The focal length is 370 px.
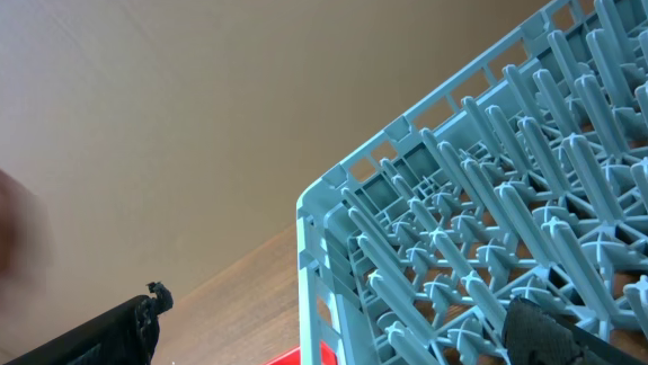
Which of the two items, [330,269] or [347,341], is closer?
[347,341]

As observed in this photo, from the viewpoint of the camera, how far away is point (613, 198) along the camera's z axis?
0.25m

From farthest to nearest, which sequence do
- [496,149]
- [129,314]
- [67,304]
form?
[67,304] → [496,149] → [129,314]

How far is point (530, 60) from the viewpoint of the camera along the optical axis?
407 mm

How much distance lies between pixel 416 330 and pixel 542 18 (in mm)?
366

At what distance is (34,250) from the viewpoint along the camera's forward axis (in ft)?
2.41

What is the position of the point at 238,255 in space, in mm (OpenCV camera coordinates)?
(-168, 143, 725)

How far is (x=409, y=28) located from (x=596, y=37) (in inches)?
9.91

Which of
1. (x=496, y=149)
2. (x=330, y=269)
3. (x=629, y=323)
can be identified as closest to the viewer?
(x=629, y=323)

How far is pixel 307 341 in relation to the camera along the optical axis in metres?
0.23

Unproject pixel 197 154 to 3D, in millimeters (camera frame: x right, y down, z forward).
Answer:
(-217, -48, 633)

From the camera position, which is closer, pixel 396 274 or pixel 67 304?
pixel 396 274

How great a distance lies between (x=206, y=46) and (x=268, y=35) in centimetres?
9.6

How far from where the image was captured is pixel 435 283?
0.963 ft

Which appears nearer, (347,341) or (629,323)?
(629,323)

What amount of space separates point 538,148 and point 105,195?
0.69 metres

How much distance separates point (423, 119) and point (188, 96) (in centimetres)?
37.3

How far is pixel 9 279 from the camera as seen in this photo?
2.523ft

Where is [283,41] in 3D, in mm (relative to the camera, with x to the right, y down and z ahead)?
(-61, -213, 549)

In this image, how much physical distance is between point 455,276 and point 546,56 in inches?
10.99

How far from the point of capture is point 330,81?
1.879 ft

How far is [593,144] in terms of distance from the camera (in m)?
0.32

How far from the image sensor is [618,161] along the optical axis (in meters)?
0.29
